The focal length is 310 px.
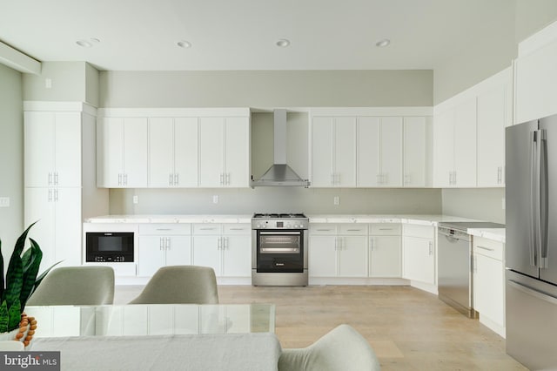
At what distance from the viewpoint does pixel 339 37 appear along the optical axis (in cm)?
366

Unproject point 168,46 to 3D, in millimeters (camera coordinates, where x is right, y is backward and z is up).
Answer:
(-1411, -3926, 1779)

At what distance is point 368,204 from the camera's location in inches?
196

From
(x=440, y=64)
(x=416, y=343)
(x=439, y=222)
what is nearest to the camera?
(x=416, y=343)

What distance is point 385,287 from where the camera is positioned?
4352 millimetres

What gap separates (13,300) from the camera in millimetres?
1200

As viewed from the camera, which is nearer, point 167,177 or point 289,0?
point 289,0

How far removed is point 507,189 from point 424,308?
1785 mm

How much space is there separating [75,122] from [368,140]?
13.9 ft

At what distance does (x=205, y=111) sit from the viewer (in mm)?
4645

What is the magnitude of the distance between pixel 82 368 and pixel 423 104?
5.00 m

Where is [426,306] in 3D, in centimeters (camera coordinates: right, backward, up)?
(176, -362, -144)

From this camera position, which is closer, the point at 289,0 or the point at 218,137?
the point at 289,0

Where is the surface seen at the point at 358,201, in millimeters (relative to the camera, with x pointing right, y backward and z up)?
(1297, -4988, -262)

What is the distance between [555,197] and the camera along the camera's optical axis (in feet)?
6.71

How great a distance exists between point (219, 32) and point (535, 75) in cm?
306

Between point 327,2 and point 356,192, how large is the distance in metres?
2.88

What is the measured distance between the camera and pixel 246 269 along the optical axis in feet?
14.4

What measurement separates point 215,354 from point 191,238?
3.34 metres

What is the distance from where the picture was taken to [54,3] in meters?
2.99

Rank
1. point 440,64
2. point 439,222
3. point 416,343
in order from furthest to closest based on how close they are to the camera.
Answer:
point 440,64 > point 439,222 > point 416,343

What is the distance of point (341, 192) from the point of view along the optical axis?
498cm

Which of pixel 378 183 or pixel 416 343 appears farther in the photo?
pixel 378 183
